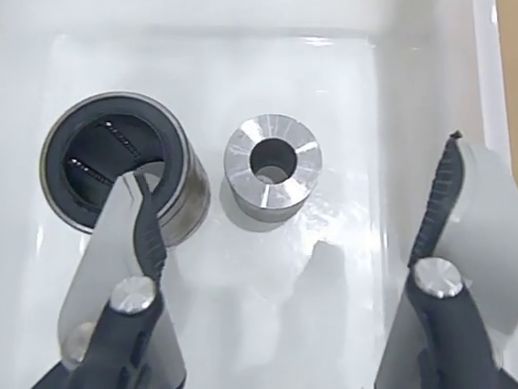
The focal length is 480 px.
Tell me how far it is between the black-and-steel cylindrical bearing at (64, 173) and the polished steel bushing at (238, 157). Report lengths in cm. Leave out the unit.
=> 6.1
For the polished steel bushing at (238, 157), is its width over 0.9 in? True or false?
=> True
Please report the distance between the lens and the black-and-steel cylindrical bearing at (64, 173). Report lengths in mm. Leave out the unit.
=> 163
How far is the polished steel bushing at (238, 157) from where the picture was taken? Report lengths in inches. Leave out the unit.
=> 7.2
